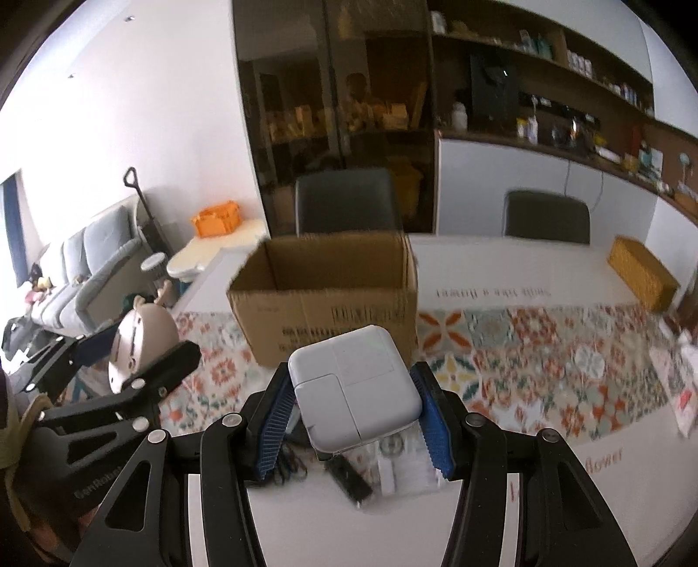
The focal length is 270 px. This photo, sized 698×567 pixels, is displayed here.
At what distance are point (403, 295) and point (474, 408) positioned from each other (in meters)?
0.194

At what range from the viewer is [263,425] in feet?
0.244

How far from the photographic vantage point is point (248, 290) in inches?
14.91

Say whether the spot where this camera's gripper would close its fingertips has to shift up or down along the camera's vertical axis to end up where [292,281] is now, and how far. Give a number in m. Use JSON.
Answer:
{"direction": "up", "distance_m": 0.071}

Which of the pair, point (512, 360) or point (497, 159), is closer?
point (512, 360)

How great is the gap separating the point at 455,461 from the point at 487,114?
1547 millimetres

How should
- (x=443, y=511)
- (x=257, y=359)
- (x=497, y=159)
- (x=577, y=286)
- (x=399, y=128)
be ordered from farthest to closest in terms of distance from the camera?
(x=399, y=128) → (x=497, y=159) → (x=577, y=286) → (x=257, y=359) → (x=443, y=511)

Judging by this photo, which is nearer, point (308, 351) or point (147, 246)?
point (308, 351)

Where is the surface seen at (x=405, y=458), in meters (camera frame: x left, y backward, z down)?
(-0.063, -0.279, 0.189)

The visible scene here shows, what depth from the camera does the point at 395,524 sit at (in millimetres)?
217

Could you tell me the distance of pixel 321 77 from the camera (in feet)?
2.843

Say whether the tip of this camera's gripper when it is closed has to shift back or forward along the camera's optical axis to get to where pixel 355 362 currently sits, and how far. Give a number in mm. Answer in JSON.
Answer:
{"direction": "back", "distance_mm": 28}

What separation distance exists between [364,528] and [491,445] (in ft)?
0.863

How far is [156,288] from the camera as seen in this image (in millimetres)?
1370

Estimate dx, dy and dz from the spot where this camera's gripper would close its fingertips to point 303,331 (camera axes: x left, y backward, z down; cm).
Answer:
(6.4, -20.9, 0.3)

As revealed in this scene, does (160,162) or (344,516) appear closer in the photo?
(344,516)

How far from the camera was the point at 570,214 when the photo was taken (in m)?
0.623

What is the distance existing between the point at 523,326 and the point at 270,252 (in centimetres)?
46.9

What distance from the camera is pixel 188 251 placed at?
1.395 meters

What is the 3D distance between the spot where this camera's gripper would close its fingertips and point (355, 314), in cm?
17.7

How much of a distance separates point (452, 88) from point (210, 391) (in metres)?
1.599

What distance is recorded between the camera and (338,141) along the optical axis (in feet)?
3.531

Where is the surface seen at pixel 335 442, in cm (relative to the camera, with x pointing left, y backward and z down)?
(0.6, -8.4, 4.9)

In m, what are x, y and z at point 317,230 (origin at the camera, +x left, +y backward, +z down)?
(0.136, -0.993, -0.265)

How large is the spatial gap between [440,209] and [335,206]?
1.517 feet

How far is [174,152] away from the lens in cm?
134.0

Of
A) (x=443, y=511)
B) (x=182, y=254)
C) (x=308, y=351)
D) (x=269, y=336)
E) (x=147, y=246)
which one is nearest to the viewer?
(x=308, y=351)
